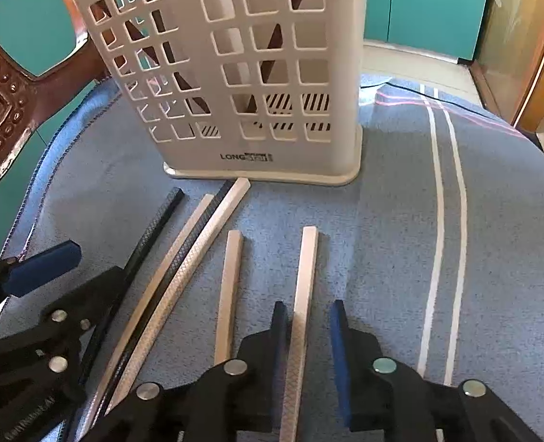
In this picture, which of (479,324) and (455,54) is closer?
(479,324)

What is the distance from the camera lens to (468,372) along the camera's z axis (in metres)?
0.092

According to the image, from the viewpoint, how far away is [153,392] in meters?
0.067

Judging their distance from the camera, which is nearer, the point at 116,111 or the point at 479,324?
the point at 479,324

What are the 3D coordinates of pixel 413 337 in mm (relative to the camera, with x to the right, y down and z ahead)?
(59, 49, 107)

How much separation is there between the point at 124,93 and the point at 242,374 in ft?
0.502

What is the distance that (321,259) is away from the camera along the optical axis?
5.37 inches

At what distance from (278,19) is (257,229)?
0.102 m

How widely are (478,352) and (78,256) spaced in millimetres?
222

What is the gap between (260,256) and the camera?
14.4 centimetres

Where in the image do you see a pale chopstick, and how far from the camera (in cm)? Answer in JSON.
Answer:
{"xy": [301, 309], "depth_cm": 12.1}

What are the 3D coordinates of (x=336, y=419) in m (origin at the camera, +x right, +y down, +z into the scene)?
(0.023, 0.078, 0.094)

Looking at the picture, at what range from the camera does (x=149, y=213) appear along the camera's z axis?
0.176 m

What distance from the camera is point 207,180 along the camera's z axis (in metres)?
0.184

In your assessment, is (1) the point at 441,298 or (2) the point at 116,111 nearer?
(1) the point at 441,298

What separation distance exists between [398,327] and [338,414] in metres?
0.045

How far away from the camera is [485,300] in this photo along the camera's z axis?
106mm

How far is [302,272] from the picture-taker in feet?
0.427
